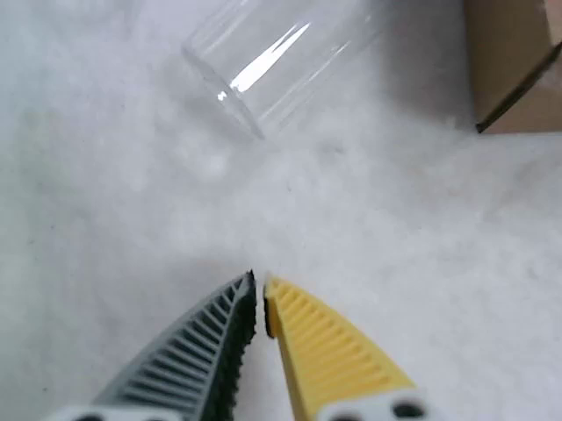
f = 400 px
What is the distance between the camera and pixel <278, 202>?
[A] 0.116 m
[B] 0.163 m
[B]
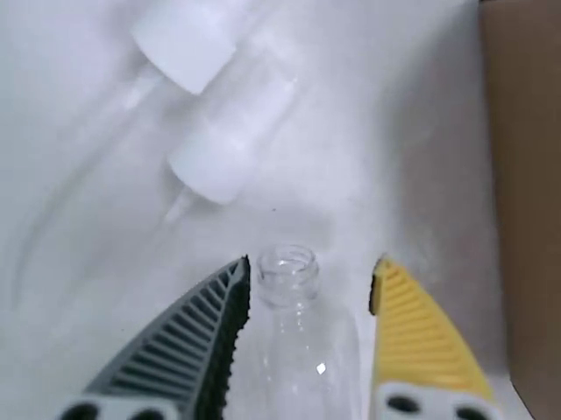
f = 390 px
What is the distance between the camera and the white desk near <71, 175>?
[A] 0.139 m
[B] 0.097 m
[A]
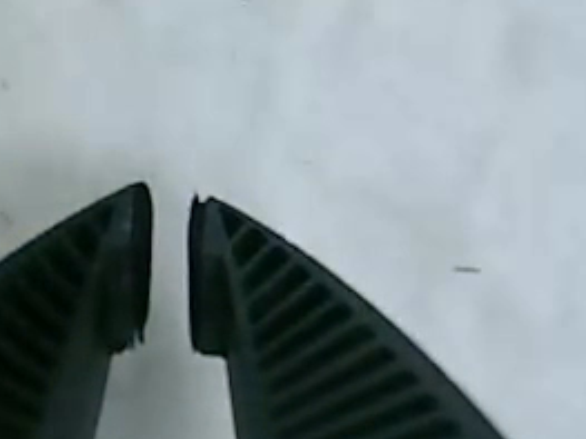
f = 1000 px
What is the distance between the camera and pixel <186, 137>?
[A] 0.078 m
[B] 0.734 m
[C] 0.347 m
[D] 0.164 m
[D]
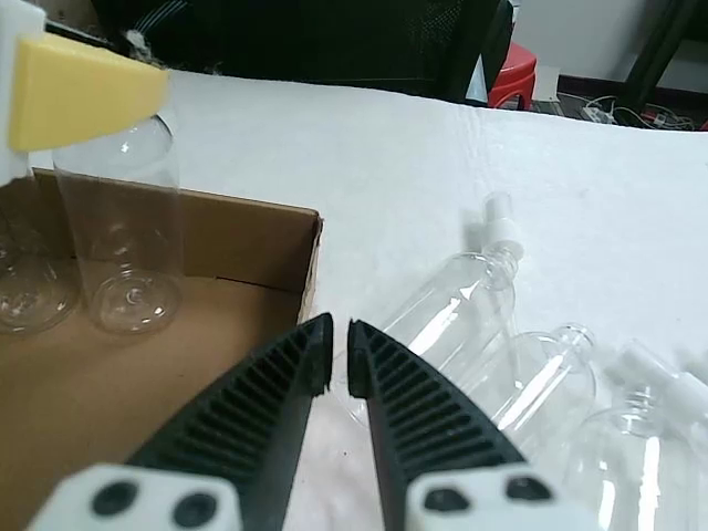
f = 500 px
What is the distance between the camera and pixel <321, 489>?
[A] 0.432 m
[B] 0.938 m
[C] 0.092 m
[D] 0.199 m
[D]
